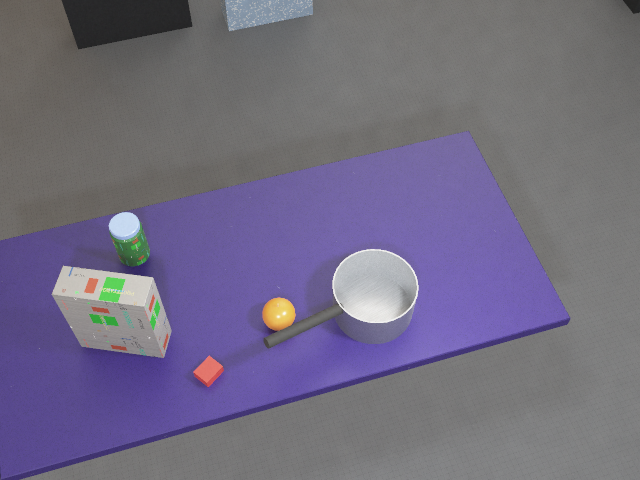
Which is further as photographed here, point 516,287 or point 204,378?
point 516,287

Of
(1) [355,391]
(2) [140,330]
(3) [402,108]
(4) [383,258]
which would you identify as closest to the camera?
(2) [140,330]

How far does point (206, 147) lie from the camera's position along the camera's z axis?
302.8cm

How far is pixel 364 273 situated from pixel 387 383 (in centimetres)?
91.9

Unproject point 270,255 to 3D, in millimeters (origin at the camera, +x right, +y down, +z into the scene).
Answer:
(-107, 34, 1691)

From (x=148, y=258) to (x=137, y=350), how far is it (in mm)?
230

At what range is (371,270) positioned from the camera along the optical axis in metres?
1.645

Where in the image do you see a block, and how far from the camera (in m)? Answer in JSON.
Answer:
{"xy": [208, 371], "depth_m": 1.516}

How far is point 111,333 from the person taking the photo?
4.904 ft

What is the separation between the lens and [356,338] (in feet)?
5.144

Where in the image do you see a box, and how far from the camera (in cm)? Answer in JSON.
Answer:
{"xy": [113, 311], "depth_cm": 141.4}

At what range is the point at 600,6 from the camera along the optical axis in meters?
3.487

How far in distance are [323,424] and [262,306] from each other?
901 millimetres

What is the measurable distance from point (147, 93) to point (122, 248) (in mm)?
1720

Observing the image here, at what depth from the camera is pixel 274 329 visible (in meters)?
1.562

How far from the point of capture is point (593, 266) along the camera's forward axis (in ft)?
8.926

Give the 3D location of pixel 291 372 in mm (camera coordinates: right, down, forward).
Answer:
(-56, 262, 1538)

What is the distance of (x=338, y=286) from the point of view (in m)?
1.616

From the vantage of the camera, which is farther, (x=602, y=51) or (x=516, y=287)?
(x=602, y=51)
